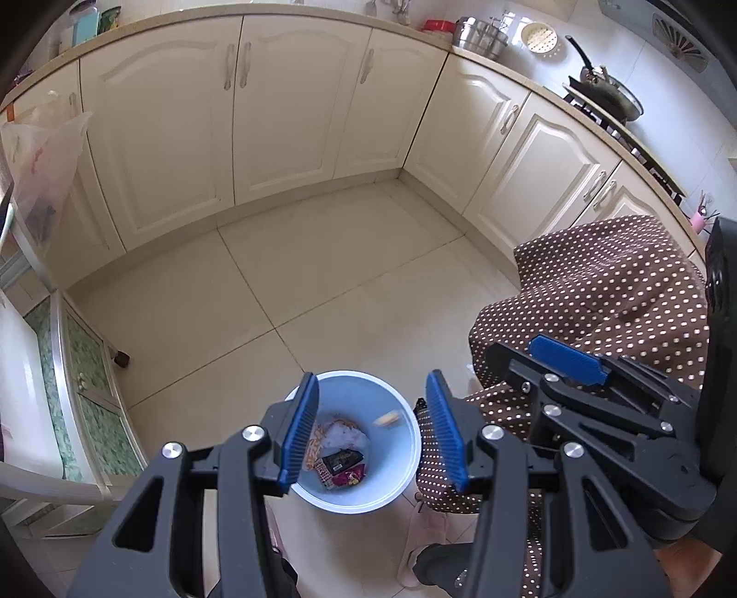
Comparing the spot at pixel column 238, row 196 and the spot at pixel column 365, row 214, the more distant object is the spot at pixel column 365, row 214.
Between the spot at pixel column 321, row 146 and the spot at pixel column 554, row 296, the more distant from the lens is the spot at pixel column 321, row 146.
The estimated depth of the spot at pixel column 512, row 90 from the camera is 73.6 centimetres.
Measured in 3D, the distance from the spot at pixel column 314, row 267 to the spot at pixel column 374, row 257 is 23.1 centimetres.
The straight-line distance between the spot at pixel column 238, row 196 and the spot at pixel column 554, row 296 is 96.7 centimetres.
